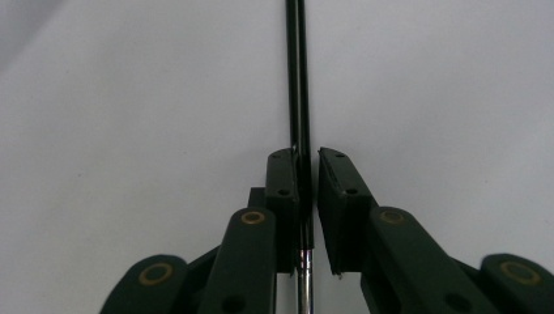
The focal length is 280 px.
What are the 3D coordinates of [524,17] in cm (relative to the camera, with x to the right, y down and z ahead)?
(9.7, -5.4, 11.1)

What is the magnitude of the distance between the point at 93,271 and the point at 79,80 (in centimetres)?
7.5

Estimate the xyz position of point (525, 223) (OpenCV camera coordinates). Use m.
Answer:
(0.097, 0.026, 0.109)

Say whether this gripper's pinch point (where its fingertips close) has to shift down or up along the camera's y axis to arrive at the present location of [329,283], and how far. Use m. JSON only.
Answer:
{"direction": "down", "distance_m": 0.038}

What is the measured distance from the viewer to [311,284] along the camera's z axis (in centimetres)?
9.9

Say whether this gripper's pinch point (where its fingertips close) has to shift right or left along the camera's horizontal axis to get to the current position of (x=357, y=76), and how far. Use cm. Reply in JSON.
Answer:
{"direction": "right", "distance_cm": 2.1}

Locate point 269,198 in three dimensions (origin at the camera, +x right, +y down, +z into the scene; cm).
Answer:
(-0.2, 1.1, 7.2)

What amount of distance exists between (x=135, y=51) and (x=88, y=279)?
3.57 inches

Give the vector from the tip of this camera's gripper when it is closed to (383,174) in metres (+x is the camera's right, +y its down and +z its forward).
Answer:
(0.031, 0.000, -0.003)

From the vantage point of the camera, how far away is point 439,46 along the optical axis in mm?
110

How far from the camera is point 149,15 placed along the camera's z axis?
4.38 inches

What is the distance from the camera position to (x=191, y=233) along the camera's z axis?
0.109 metres

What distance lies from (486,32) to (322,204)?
0.096m

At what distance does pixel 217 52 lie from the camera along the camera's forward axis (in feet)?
0.363

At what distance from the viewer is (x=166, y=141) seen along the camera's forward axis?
110 millimetres

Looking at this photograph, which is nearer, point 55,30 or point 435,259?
point 435,259

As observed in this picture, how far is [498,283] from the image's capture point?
1.98 inches

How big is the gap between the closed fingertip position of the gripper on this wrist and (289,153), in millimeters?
21

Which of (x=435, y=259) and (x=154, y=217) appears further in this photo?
(x=154, y=217)

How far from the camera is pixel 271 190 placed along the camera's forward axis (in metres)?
0.074

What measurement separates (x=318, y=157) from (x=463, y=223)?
0.064 metres

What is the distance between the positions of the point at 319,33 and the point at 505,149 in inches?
3.37

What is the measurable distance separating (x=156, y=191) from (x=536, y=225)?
0.485 feet

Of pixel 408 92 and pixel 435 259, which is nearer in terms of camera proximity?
pixel 435 259

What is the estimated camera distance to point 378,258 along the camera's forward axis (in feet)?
0.199
